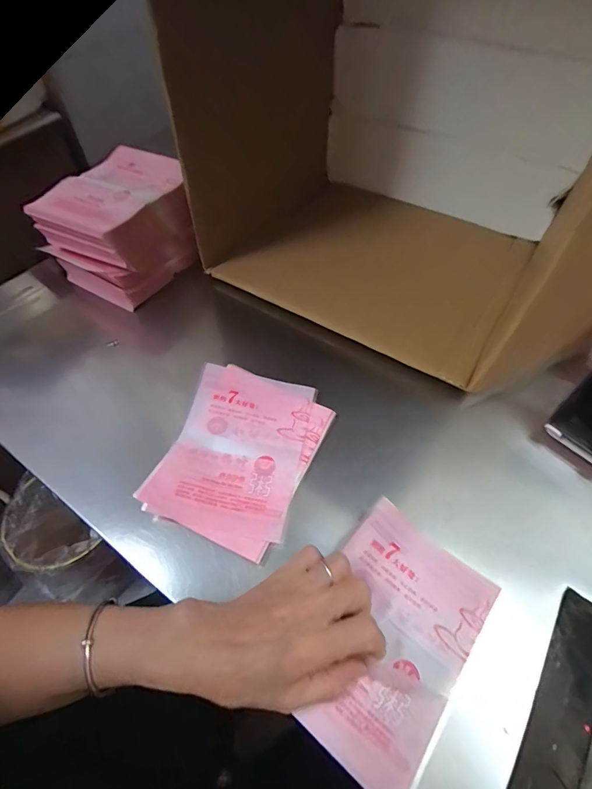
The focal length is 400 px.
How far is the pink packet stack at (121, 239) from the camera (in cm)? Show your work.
Edge pixels: (43, 251), (177, 160)
Real span ≈ 20.9 cm
Span in pixels = √((177 - 43)² + (251 - 160)²) = 162 px
Distance from the camera = focal length × real span / span in pixels = 400 × 20.9 / 162 = 51.6 cm
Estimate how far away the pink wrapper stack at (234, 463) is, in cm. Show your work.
Edge pixels: (290, 382), (215, 544)
Real span ≈ 16.9 cm
Span in pixels = √((290 - 215)² + (544 - 382)²) = 179 px
Distance from the camera = focal length × real span / span in pixels = 400 × 16.9 / 179 = 37.8 cm
